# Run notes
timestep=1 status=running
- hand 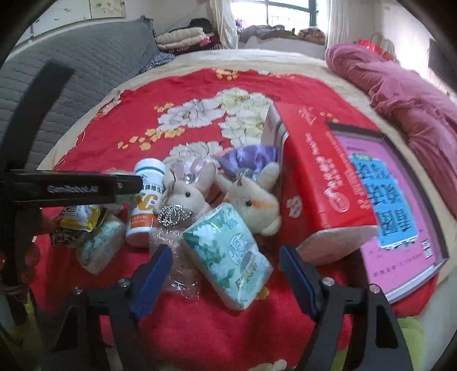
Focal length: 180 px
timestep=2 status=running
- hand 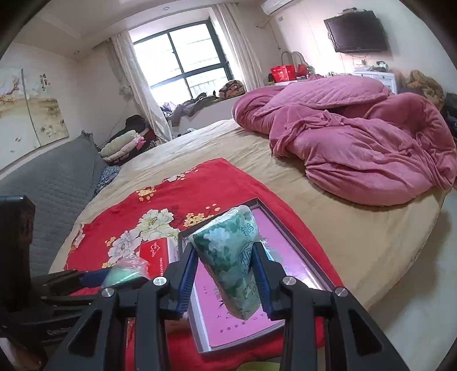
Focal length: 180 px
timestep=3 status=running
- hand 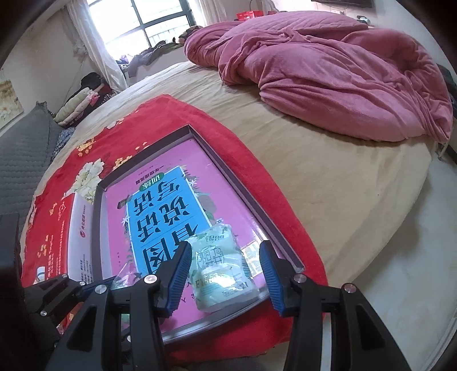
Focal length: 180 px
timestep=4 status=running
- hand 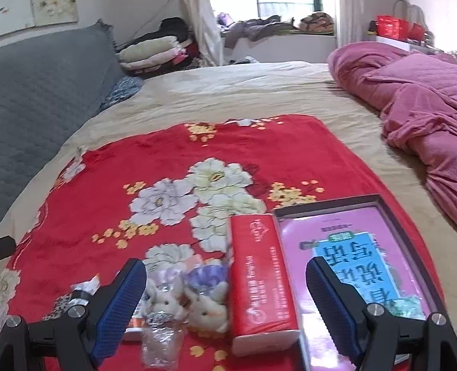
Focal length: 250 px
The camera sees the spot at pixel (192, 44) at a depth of 219 cm.
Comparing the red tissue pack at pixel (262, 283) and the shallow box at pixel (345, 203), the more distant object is the shallow box.
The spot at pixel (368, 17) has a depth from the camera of 220 cm.
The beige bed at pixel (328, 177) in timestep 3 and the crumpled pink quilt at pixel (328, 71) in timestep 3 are 21 cm apart.
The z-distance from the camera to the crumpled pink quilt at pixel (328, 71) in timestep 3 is 21 cm.
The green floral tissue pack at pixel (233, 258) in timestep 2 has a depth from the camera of 10 cm.
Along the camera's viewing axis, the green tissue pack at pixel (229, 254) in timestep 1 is 12 cm out.
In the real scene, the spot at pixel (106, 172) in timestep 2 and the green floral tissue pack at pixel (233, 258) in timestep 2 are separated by 186 cm, point to point.
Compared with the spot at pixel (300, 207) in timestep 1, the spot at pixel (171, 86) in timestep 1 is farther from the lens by 37 cm.
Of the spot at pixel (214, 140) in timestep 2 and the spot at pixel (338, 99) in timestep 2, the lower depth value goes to the spot at pixel (338, 99) in timestep 2.
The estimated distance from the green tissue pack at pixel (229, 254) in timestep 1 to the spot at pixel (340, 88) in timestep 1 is 82 cm.
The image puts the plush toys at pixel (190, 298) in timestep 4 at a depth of 29 cm.
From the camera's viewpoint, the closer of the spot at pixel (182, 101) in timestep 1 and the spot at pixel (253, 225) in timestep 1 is the spot at pixel (253, 225) in timestep 1.
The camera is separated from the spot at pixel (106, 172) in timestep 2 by 149 cm.
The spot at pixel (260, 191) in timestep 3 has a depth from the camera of 21 cm.
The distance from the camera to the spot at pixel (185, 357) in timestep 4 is 26 cm.
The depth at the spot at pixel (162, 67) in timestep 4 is 175 cm.
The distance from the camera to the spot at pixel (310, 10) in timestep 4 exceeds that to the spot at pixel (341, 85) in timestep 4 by 178 cm.
